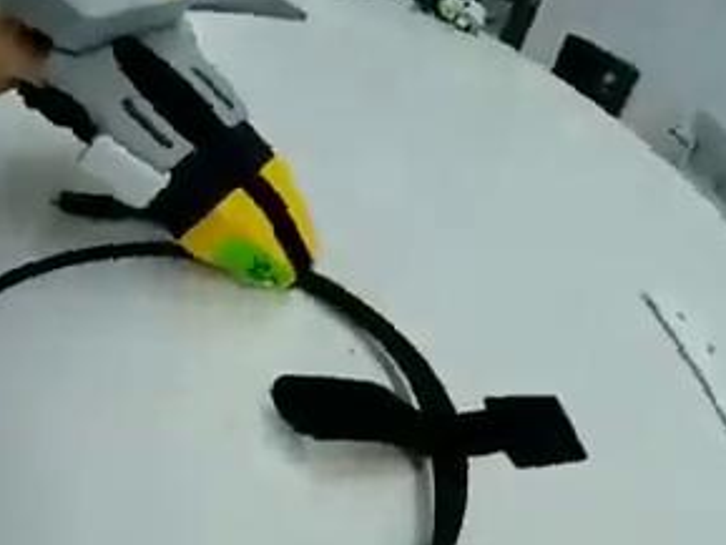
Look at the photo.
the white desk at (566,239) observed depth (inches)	15
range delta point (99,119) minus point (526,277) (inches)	-5
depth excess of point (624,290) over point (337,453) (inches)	7
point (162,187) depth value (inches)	7
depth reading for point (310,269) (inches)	9
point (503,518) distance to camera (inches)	7
